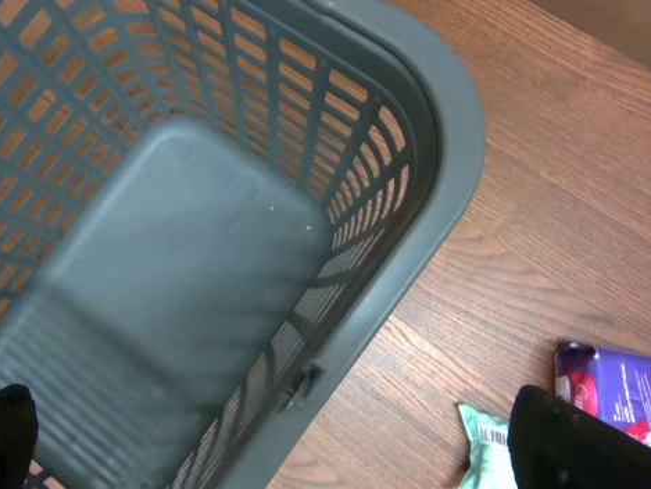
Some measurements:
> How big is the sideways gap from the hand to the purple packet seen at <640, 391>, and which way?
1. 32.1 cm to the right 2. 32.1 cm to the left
1
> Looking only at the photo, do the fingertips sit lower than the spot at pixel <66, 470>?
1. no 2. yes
1
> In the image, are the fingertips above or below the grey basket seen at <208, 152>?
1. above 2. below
2
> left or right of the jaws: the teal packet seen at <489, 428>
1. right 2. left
1
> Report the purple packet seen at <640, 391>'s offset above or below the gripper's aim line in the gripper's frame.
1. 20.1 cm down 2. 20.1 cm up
1
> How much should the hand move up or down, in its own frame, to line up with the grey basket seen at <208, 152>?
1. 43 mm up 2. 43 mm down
2
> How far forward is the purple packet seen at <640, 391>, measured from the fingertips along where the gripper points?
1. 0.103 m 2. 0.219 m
2
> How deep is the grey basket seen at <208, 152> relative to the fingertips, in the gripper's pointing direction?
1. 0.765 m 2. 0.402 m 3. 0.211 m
2
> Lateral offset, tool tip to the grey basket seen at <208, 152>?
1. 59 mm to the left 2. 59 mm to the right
1
